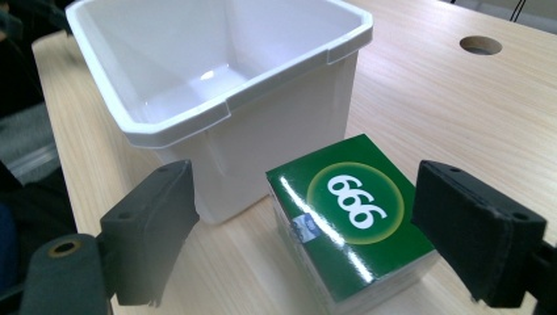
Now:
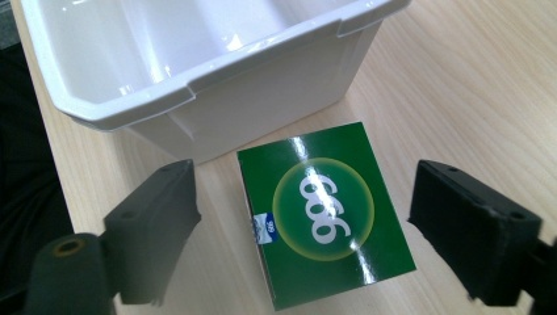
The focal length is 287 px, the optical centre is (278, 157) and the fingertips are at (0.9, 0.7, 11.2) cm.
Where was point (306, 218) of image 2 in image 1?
[342, 210]
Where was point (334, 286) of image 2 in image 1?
[382, 268]
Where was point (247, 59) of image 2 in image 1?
[268, 80]
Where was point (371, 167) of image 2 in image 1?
[386, 164]
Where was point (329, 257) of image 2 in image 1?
[373, 240]
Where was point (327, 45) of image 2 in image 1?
[321, 75]
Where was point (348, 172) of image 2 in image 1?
[368, 170]
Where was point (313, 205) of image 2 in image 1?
[345, 199]
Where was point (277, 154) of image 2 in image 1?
[302, 166]
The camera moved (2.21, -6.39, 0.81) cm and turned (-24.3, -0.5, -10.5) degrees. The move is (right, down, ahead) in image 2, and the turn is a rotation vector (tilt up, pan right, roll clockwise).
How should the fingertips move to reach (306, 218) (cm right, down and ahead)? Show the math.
In image 1: (342, 210)
Lens distortion: small
Without the rotation = (342, 210) rotated by (24.3, 0.5, 10.5) degrees = (345, 98)
Parallax in y = 98 − 218 = -120 px
Pixels from centre = 98 − 157 = -59 px
Depth = (focal length × move down − pixels from centre × move ahead) / parallax = (287 × (-6.39) − (-59) × 0.81) / (-120) = (-1833.93 − (-47.79)) / (-120) = -1786.14 / (-120) = 14.9 cm
Right of the camera = (x − centre x) × depth / focal length = (306 − 278) × 14.9 / 287 = 1.5 cm
Down from the camera = (y − centre y) × depth / focal length = (218 − 157) × 14.9 / 287 = 3.2 cm
Offset = (right, down, depth) − fingertips = (1.5, 3.2, 14.9) − (0.9, 0.7, 11.2) = (0.6, 2.5, 3.7) cm
Between the fingers? no
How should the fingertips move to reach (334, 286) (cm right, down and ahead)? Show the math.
In image 1: (382, 268)
Lens distortion: small
Without the rotation = (382, 268) rotated by (24.3, 0.5, 10.5) degrees = (367, 158)
Parallax in y = 158 − 286 = -128 px
Pixels from centre = 158 − 157 = 1 px
Depth = (focal length × move down − pixels from centre × move ahead) / parallax = (287 × (-6.39) − 1 × 0.81) / (-128) = (-1833.93 − 0.81) / (-128) = -1834.74 / (-128) = 14.3 cm
Right of the camera = (x − centre x) × depth / focal length = (334 − 278) × 14.3 / 287 = 2.8 cm
Down from the camera = (y − centre y) × depth / focal length = (286 − 157) × 14.3 / 287 = 6.4 cm
Offset = (right, down, depth) − fingertips = (2.8, 6.4, 14.3) − (0.9, 0.7, 11.2) = (1.9, 5.7, 3.1) cm
Between the fingers? no
